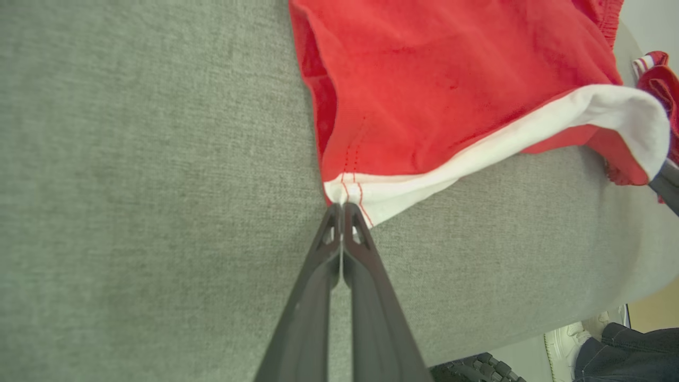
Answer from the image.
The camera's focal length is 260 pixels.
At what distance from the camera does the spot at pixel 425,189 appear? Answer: Estimated at 0.117 meters.
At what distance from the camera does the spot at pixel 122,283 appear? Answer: Estimated at 0.078 meters.
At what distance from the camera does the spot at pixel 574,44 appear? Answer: Estimated at 0.146 meters.
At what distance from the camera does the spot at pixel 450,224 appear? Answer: Estimated at 0.129 meters.
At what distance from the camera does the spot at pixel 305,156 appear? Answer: Estimated at 0.099 meters.
